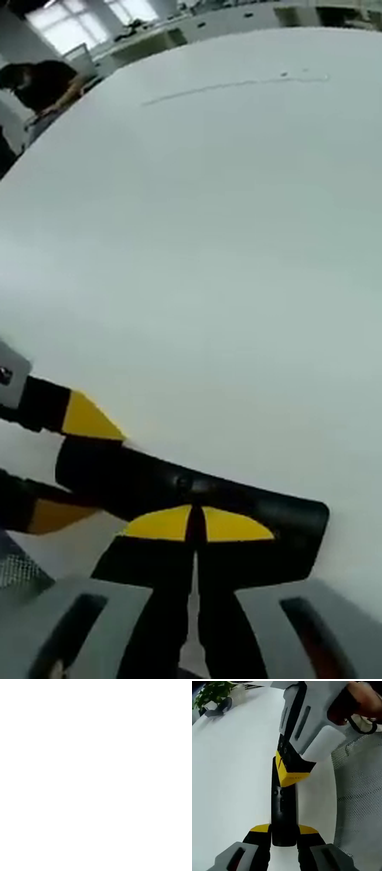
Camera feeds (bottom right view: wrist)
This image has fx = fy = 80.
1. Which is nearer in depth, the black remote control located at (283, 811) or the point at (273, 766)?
the black remote control located at (283, 811)
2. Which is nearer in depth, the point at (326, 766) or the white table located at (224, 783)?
the white table located at (224, 783)
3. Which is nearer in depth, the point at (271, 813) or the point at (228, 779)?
the point at (271, 813)
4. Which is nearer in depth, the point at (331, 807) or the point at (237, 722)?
the point at (331, 807)
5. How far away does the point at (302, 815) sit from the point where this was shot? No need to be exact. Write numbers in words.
thirteen centimetres
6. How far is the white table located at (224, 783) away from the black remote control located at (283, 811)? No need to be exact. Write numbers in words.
twelve centimetres
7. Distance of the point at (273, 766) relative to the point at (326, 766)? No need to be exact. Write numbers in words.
eleven centimetres
